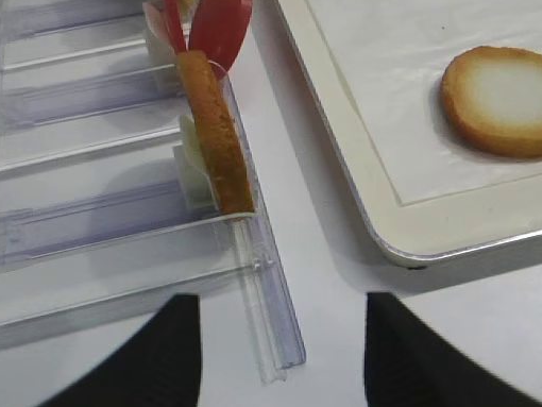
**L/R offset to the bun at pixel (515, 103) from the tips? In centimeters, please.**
right 16.1

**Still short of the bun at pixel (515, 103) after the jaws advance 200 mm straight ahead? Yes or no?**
Yes

